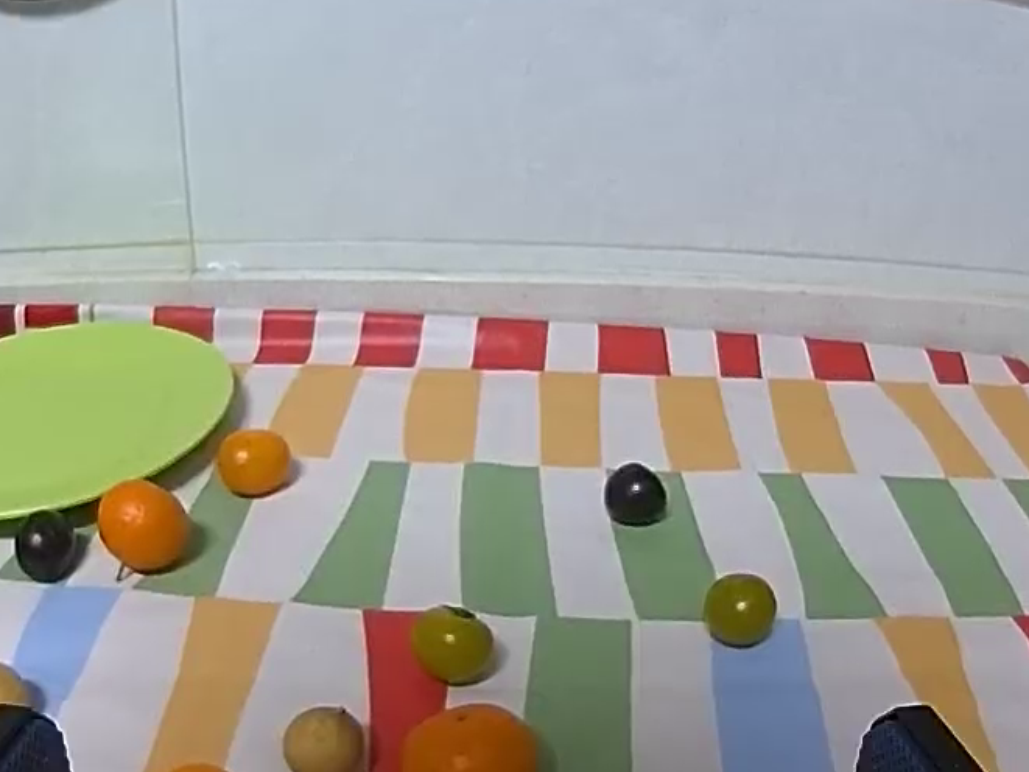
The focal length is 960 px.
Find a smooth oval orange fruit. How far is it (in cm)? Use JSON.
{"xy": [469, 757], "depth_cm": 26.9}
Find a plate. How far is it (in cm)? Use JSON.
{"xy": [38, 419], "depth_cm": 49.4}
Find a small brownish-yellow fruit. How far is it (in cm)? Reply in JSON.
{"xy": [323, 743], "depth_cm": 28.5}
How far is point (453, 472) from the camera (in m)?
0.462
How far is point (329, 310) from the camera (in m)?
0.587
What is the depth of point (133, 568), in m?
0.382
